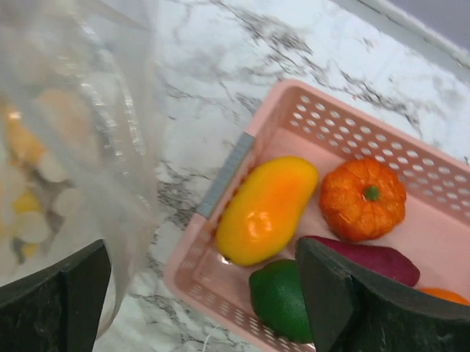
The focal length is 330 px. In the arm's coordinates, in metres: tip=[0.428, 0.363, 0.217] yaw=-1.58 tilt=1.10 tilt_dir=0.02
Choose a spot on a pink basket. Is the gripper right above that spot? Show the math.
Pink basket: at (300, 121)
Spot straight below the gripper: (219, 262)
Error right in the image ≈ 0.084 m
Error up in the image ≈ 0.137 m
Image right, in the arm's axes = (cos(yaw), sin(yaw)) = (cos(-1.58), sin(-1.58)) = (-0.009, -1.000)
Image up, in the arm's axes = (-sin(yaw), cos(yaw)) = (1.000, -0.009)
Move = error right × image right + error up × image up = 0.084 × (-0.009, -1.000) + 0.137 × (1.000, -0.009) = (0.136, -0.085) m
Goal = tip + move = (0.428, 0.363) + (0.136, -0.085) = (0.564, 0.278) m
Distance to move = √(0.136² + (-0.085)²) = 0.160 m
Lined up (within 0.02 m)? 0.160 ≥ 0.02, so no
